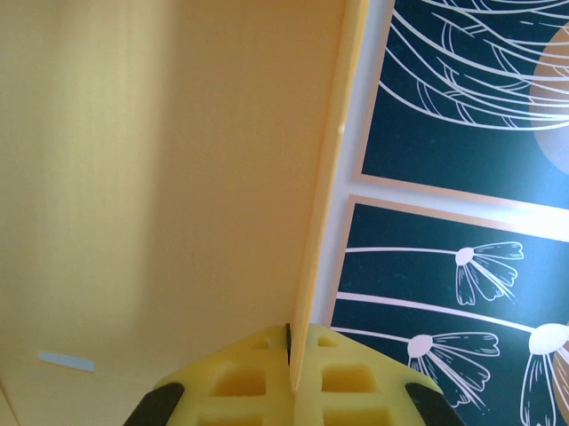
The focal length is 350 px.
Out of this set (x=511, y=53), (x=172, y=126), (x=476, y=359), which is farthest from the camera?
(x=476, y=359)

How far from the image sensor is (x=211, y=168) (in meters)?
0.10

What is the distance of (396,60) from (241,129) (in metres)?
0.47

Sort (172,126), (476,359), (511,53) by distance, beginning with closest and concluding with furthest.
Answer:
(172,126) → (511,53) → (476,359)

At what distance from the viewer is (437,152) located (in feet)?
1.61

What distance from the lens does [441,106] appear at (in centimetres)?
48.4

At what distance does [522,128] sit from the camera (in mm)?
468

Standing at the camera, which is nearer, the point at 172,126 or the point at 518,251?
the point at 172,126

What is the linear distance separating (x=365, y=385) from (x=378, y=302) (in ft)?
1.58

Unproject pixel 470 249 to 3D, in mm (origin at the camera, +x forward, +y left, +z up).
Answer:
(496, -265, -47)

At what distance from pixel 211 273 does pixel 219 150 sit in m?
0.04

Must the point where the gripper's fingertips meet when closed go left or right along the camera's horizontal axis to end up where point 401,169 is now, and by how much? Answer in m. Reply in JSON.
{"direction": "right", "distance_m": 0.166}

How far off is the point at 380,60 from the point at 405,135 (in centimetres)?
11.1

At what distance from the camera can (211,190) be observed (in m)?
0.10

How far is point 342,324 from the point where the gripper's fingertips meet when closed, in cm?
47.5

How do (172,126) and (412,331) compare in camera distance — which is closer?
(172,126)

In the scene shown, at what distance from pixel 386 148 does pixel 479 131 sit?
12.6 cm

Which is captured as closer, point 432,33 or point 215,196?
point 215,196

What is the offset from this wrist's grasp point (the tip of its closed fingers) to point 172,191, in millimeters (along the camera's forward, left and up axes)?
(9, 35, 42)

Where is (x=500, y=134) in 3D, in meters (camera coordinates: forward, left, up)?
(0.474, -0.294, 0.112)

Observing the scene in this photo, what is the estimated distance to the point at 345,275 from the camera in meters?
0.53

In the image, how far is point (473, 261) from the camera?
0.50m

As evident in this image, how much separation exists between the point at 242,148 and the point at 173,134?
20 mm

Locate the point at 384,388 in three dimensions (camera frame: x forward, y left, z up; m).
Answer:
(0.065, -0.019, -0.032)

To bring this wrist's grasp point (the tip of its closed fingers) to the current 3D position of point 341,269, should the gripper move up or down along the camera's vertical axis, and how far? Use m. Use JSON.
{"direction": "down", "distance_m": 0.045}

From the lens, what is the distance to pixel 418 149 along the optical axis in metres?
0.49

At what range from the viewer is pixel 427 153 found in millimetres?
494
